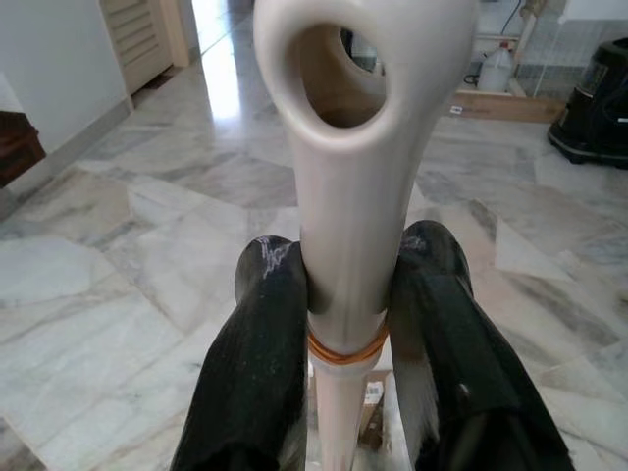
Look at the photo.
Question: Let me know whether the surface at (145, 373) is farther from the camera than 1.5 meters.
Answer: Nope.

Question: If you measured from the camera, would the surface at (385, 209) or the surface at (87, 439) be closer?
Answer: surface at (385, 209)

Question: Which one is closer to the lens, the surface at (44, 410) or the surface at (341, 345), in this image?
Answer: surface at (341, 345)

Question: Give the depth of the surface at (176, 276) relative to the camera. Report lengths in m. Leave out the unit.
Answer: 1.134

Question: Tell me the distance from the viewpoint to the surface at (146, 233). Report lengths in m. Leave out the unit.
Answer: 1.282

